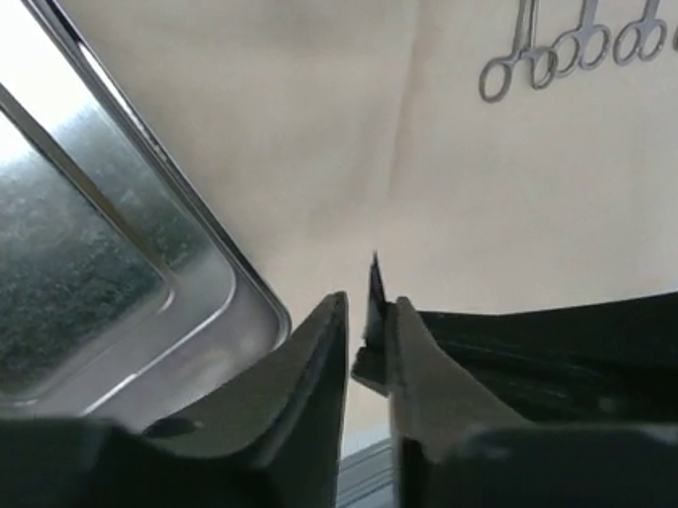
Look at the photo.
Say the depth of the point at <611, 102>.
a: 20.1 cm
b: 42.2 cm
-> b
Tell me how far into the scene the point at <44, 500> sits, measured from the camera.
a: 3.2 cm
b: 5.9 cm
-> a
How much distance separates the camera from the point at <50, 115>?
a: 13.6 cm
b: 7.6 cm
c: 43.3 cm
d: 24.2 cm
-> d
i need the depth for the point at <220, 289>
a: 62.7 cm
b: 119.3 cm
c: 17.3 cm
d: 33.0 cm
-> d
